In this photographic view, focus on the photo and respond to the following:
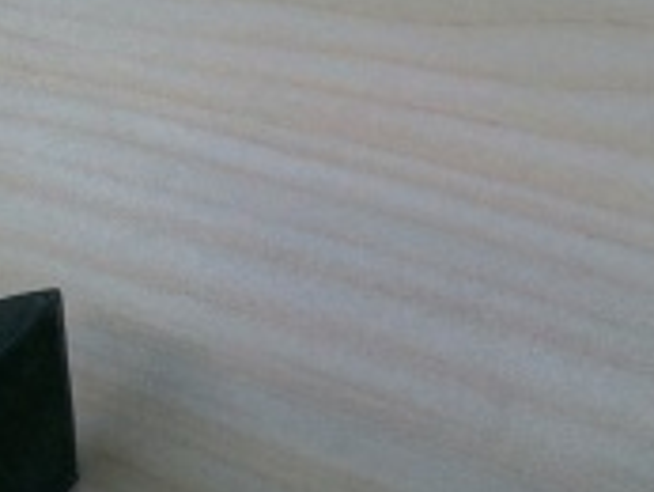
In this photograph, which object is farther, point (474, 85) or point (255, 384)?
point (474, 85)

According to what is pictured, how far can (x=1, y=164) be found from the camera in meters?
0.120

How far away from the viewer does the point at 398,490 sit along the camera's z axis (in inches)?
3.75

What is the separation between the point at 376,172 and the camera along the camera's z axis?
11.7 centimetres

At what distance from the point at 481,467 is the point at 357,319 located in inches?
0.95

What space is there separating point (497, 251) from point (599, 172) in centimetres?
2.0

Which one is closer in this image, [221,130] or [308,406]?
[308,406]

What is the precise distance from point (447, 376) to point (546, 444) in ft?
0.047

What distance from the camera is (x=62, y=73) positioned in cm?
12.8

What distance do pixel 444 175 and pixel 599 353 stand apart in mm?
33

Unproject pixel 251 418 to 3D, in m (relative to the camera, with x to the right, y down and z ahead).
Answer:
(-0.009, 0.021, 0.100)

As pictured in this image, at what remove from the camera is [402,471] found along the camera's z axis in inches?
3.79

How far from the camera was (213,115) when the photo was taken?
0.404 feet

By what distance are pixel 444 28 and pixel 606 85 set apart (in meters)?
0.027

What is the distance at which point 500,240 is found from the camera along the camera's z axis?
0.111m

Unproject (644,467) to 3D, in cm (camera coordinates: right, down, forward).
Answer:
(3.8, 2.6, 9.5)

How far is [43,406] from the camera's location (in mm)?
78

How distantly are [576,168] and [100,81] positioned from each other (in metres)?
0.072

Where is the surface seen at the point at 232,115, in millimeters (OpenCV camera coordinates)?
(-14, -19, 123)

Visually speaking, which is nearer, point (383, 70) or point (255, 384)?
point (255, 384)

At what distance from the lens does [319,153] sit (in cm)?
11.9
